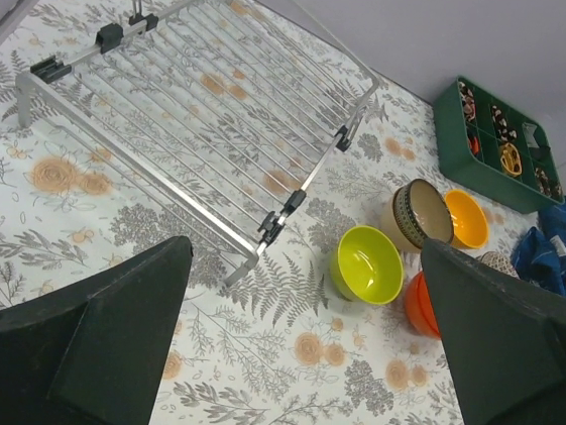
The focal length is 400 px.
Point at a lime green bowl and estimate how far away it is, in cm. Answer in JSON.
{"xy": [367, 270], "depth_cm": 59.4}
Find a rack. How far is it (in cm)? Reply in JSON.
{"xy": [203, 99], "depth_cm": 58.5}
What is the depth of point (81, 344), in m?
0.081
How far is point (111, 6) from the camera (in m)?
0.571
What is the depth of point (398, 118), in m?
0.815
